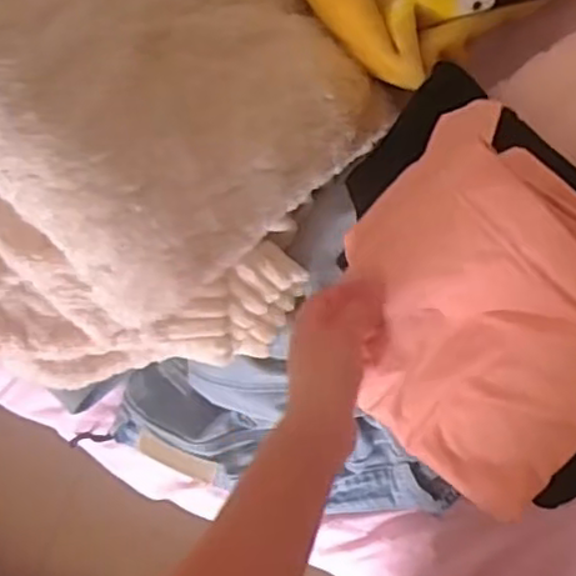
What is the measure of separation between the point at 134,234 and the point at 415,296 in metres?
0.204

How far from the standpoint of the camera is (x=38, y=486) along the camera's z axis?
1.541 meters

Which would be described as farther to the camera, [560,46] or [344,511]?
[344,511]

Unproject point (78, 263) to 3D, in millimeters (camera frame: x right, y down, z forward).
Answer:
(-148, -18, 573)

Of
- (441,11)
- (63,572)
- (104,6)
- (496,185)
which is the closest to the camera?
(496,185)

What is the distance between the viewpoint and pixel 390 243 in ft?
1.837

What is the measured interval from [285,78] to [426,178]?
177 millimetres

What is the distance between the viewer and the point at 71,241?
56.3 cm

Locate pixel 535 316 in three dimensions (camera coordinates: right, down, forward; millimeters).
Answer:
(163, 19, 507)

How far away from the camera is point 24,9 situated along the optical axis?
535 mm

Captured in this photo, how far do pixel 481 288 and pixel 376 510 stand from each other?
1.090 feet

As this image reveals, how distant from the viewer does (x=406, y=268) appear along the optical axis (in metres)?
0.555

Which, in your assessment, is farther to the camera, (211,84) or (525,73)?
(525,73)

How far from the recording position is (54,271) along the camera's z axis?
2.031 ft

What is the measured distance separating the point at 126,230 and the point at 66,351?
0.154m

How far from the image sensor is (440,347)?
1.834ft

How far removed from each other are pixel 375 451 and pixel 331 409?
0.307m

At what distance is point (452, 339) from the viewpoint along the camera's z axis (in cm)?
55.3

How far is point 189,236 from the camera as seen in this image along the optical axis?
585 mm

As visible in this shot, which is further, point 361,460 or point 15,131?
point 361,460

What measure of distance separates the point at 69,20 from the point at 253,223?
0.627 ft

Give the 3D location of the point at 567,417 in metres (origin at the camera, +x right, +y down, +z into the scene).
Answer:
(0.187, 0.087, 0.511)

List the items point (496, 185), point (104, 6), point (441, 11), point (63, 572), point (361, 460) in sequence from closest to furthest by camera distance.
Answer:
point (496, 185)
point (104, 6)
point (441, 11)
point (361, 460)
point (63, 572)
